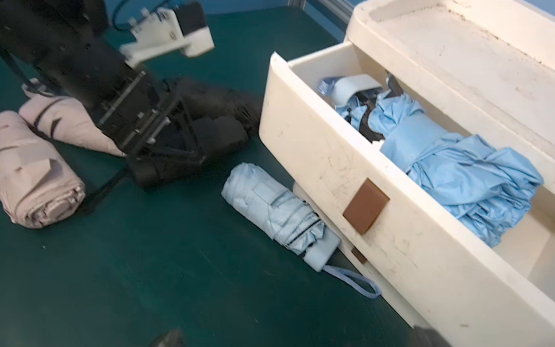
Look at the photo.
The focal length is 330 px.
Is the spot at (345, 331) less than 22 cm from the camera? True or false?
False
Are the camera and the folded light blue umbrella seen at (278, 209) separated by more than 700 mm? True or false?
False
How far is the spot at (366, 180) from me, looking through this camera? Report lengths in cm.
It's 23.2 cm away.
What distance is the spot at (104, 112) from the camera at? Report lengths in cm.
30.6 cm, roughly.
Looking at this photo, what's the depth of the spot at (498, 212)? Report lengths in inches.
Looks like 9.1 in.
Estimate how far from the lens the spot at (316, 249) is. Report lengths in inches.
Close to 16.0 in.
